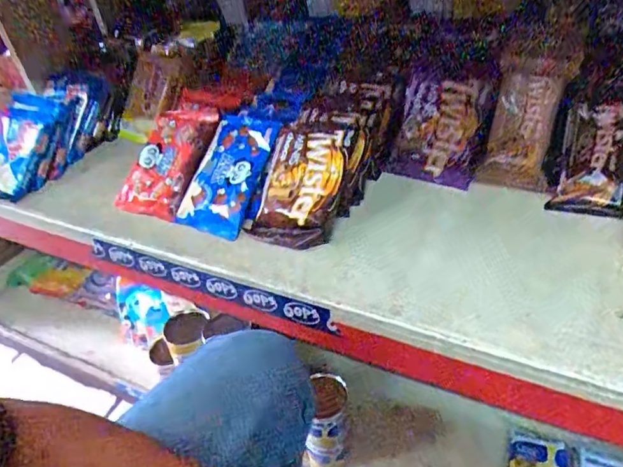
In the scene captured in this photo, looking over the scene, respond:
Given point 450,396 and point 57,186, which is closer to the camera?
point 450,396

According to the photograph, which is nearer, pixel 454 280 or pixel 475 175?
pixel 454 280

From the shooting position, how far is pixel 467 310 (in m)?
0.425

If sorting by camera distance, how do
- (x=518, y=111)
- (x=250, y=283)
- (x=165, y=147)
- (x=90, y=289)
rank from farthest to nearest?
1. (x=90, y=289)
2. (x=165, y=147)
3. (x=518, y=111)
4. (x=250, y=283)

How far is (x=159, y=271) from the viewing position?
52.6cm

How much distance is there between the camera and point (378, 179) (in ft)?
1.871

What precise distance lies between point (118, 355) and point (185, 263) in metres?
0.558

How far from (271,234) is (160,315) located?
47.5 centimetres

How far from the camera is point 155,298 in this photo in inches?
34.99

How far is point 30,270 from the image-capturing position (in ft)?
3.423

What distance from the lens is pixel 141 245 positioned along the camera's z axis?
526 millimetres

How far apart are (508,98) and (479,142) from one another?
5.6 centimetres

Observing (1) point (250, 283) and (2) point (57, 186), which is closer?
(1) point (250, 283)

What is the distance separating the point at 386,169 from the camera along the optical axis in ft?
1.882

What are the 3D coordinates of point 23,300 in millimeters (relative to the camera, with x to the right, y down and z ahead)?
(-643, 150, 1062)

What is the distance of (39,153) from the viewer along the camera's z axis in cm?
64.3

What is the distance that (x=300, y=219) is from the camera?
0.502m

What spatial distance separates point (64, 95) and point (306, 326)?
0.514m

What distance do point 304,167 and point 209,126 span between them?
6.22 inches

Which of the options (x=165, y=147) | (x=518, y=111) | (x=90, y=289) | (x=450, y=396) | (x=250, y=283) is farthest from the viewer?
(x=90, y=289)

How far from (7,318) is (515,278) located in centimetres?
107.9

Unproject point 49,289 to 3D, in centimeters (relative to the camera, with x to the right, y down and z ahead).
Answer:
(-57.0, 12.1, 103.6)

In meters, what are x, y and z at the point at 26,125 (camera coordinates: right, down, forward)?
(-0.396, -0.150, 0.661)
